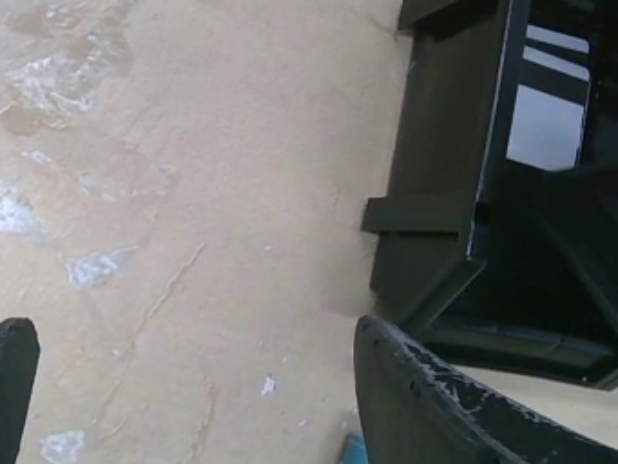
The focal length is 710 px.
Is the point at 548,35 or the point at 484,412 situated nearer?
the point at 484,412

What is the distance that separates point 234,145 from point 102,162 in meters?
0.05

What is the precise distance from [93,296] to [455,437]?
0.20 meters

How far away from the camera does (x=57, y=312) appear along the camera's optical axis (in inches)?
10.24

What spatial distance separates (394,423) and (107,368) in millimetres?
178

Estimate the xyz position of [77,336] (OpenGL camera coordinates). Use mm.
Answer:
(-89, -40, -263)

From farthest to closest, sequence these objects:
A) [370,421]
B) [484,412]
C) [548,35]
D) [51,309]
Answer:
[548,35] → [51,309] → [370,421] → [484,412]

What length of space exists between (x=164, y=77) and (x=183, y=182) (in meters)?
0.04

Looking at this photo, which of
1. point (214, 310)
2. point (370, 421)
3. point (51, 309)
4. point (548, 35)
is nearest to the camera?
point (370, 421)

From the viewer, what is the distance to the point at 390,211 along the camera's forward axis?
11.36 inches

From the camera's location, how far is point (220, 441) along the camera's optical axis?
0.29 m

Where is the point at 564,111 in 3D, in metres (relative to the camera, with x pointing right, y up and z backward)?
(0.121, 0.058, -0.350)

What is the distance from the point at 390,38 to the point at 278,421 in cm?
17.3

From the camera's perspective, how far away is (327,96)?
0.998 ft

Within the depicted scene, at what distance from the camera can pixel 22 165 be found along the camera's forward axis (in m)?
0.25

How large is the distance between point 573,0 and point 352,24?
102mm

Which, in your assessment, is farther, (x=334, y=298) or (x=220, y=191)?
(x=334, y=298)

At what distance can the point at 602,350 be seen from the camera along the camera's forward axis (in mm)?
307

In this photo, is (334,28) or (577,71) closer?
(334,28)

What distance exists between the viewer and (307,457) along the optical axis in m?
0.30

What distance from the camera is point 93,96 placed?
10.42 inches

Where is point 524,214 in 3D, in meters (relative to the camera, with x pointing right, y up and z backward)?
(0.079, 0.006, -0.270)

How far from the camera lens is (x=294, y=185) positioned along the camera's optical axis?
298mm
